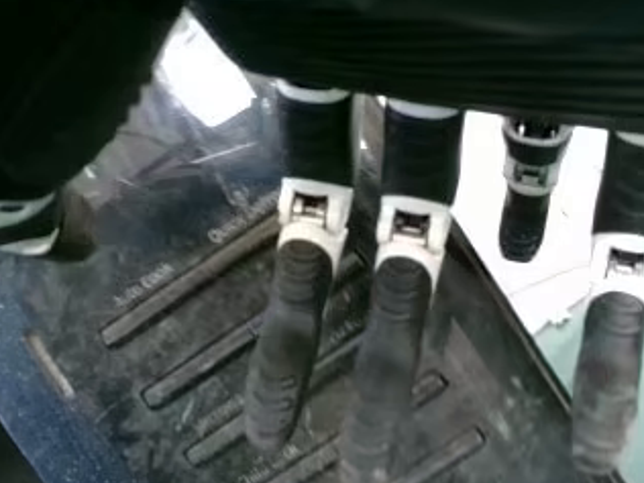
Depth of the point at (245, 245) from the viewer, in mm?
about 175 millimeters
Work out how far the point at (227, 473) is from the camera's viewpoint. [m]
about 0.176 meters
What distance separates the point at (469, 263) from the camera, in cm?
about 17.7 centimeters
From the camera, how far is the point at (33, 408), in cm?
about 20.6 centimeters
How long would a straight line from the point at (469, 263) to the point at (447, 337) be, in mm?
about 18 millimeters
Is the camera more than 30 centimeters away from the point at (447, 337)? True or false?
false
